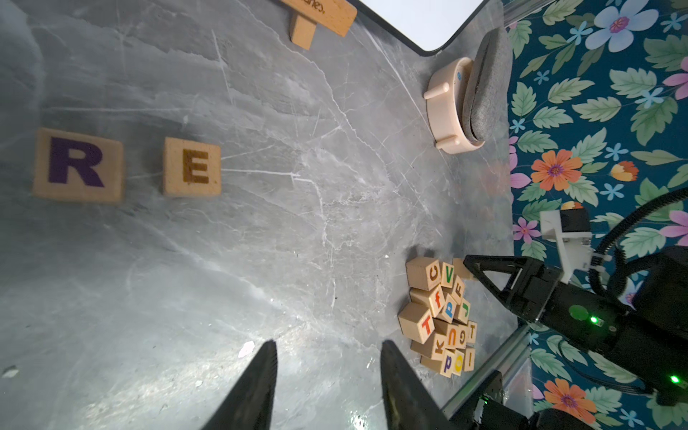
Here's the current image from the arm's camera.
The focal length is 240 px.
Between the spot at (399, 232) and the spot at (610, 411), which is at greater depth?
spot at (610, 411)
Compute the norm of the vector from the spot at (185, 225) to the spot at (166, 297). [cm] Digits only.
4.5
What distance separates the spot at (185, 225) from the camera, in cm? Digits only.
16.5
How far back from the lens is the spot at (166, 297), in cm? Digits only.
15.7
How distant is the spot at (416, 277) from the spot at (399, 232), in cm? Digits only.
5.8
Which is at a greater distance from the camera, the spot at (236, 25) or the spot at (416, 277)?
spot at (416, 277)
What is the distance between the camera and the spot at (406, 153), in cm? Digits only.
31.9
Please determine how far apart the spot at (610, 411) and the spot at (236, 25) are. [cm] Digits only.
93.0
